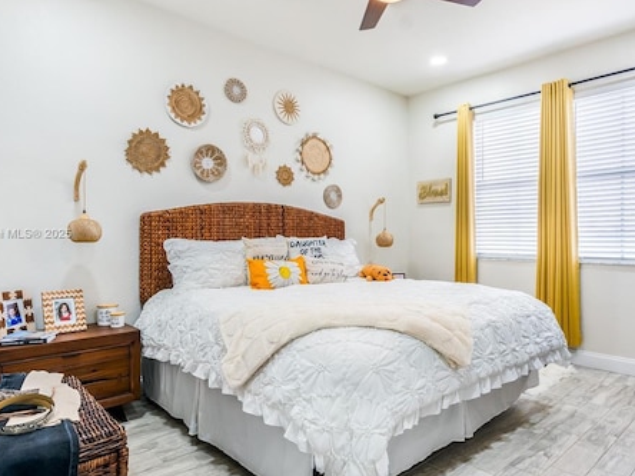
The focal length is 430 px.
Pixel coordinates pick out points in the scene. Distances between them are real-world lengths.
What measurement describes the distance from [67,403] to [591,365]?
3948 millimetres

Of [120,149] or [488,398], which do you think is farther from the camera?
[120,149]

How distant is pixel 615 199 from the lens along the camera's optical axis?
358 cm

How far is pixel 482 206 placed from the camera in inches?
179

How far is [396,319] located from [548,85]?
3238 mm

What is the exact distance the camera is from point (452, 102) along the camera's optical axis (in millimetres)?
4811

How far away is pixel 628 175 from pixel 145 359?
4.12 metres

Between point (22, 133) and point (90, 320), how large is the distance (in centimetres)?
127

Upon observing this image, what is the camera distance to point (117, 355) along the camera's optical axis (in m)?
2.74

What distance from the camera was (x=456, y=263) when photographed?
467cm

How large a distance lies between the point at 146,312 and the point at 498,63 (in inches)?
154

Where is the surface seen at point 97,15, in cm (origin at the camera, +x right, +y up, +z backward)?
(-152, 156, -312)

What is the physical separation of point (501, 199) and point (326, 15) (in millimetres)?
2496

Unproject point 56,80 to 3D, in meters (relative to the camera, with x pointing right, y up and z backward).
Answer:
(-1.70, 1.03, -2.94)

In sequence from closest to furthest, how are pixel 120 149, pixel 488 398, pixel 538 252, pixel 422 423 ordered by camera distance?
1. pixel 422 423
2. pixel 488 398
3. pixel 120 149
4. pixel 538 252

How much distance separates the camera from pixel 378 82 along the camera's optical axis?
16.0 feet

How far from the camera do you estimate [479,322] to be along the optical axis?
87.4 inches

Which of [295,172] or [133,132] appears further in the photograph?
[295,172]

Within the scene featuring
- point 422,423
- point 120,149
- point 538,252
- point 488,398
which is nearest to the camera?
point 422,423

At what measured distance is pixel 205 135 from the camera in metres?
3.62

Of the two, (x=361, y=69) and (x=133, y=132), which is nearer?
(x=133, y=132)

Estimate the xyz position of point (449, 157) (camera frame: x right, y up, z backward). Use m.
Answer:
(1.52, 0.92, -4.85)

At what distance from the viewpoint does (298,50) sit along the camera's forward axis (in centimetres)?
407
